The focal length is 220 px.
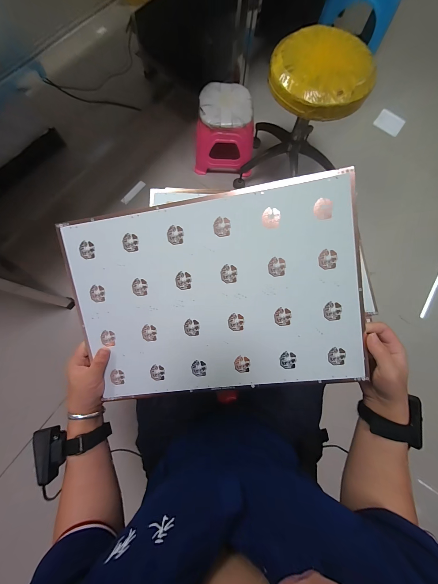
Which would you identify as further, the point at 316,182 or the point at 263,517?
the point at 316,182

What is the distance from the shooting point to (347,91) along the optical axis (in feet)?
2.030

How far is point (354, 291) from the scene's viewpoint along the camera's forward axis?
0.300 meters

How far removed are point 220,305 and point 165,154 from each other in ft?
3.368

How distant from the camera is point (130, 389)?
14.29 inches

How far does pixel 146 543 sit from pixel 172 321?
23.4cm

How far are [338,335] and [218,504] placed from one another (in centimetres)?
25.2

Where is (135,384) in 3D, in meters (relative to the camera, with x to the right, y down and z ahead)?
(-0.139, 0.154, 0.360)

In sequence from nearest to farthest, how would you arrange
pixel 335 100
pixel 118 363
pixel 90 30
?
pixel 118 363 → pixel 335 100 → pixel 90 30

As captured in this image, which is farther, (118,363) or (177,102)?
(177,102)

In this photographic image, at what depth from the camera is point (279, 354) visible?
0.328 m

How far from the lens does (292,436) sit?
444 millimetres

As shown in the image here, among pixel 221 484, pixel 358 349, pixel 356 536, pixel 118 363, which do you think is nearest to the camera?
pixel 356 536

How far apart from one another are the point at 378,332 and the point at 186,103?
1.304 metres

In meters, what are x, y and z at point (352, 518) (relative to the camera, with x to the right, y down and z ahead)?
(0.134, 0.227, 0.217)

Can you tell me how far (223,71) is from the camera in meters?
0.973

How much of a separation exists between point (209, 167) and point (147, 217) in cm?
84.6

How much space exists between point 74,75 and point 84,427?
1398 mm

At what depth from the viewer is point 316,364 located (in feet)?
1.051

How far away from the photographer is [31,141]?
0.940 meters

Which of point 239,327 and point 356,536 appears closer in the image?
point 356,536

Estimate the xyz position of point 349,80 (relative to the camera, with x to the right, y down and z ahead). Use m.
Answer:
(0.373, -0.606, 0.622)

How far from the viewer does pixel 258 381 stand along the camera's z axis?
13.32 inches
